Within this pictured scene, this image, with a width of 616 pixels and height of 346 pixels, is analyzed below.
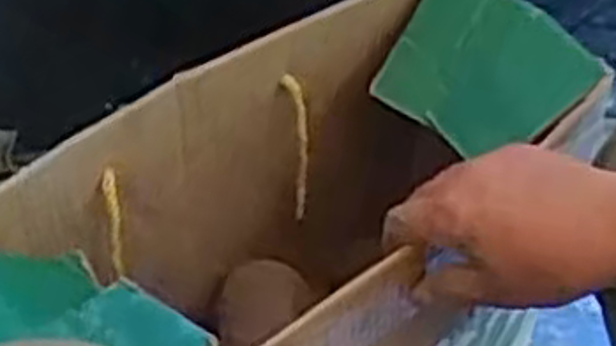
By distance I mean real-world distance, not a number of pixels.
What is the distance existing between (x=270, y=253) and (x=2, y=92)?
0.33 meters

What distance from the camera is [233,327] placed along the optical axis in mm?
692

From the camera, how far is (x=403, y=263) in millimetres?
545

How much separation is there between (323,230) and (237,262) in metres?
0.06

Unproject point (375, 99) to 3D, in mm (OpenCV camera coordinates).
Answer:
(39, -43, 679)

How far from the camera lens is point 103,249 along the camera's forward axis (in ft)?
2.01

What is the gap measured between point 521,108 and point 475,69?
48 millimetres

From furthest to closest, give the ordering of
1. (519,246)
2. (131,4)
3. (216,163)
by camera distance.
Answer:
(131,4), (216,163), (519,246)

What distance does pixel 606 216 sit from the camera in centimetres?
47.4

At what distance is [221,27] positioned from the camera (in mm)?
967

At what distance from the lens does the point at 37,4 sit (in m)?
0.90

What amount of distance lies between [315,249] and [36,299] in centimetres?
24.5

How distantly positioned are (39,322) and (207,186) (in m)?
0.17

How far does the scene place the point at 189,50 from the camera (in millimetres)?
980

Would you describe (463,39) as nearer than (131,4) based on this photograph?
Yes

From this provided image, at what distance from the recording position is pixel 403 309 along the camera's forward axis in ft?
1.85

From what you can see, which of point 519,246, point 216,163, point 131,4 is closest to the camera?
point 519,246

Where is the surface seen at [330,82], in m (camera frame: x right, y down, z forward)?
(0.013, -0.052, 0.669)

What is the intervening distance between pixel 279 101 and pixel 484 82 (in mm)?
132

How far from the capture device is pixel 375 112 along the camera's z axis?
0.69 m

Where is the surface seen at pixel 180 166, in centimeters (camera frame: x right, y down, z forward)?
(-7.0, -0.3, 65.0)

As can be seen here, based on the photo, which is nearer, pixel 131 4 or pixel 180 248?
pixel 180 248
